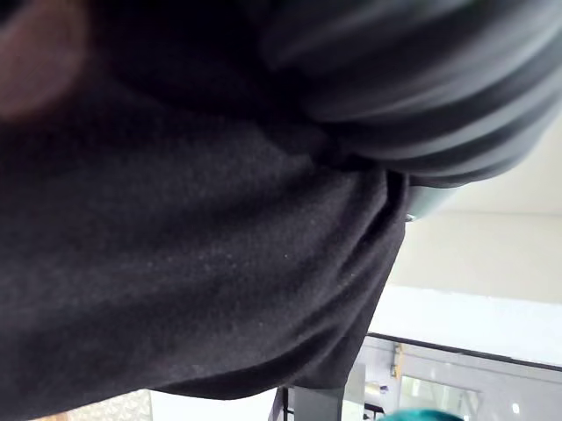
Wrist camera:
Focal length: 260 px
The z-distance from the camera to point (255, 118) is 2.4 inches.
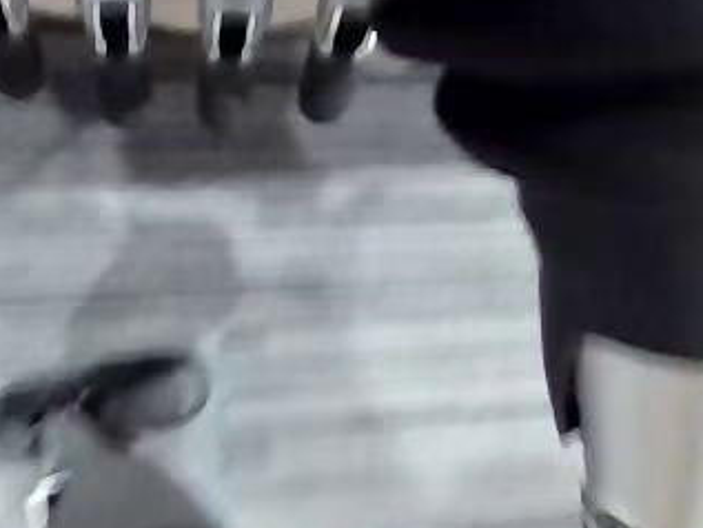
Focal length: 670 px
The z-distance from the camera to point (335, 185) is 25.3 inches.
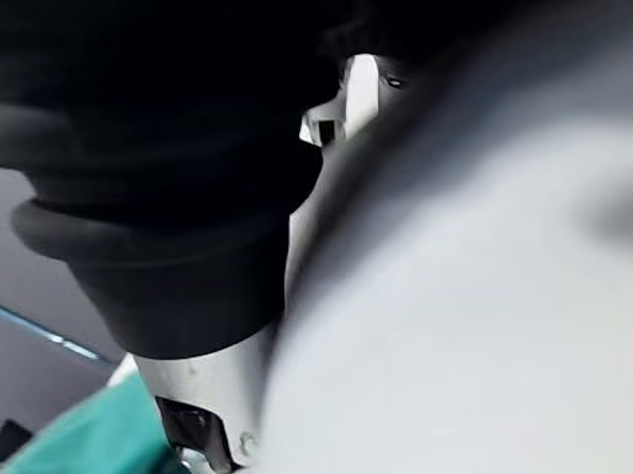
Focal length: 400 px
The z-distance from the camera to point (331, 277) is 3.3 inches.
